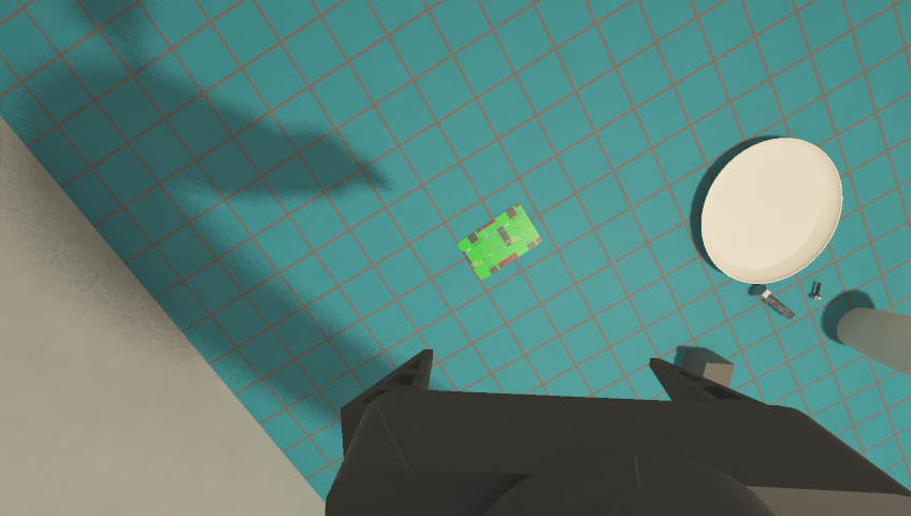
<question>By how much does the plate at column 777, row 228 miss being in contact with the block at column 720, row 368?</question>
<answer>10 cm</answer>
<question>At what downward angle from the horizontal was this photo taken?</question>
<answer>78°</answer>
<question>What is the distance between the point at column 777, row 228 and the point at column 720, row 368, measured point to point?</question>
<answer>18 cm</answer>
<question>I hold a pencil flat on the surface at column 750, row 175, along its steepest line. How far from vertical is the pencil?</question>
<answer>90°</answer>
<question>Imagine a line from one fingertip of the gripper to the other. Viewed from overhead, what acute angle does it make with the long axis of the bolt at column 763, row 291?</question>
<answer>34°</answer>
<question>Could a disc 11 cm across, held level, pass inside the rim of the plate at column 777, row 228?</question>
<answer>Yes</answer>
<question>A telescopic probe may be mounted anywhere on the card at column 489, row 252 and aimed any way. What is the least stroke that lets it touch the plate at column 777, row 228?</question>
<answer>18 cm</answer>
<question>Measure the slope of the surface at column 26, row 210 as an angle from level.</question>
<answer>90°</answer>
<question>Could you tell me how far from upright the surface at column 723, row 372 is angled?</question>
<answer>90°</answer>
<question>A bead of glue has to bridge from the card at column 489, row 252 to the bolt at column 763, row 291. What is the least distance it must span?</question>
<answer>28 cm</answer>
